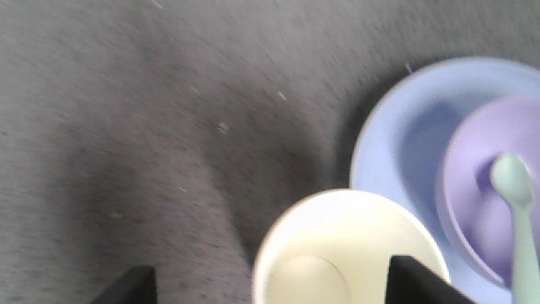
What is the full left/right, up/down, forward/back move of the jaws toward the cup? Measure in mm. Return JSON. Positive means right and up and forward. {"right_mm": 58, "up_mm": -118, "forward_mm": 162}
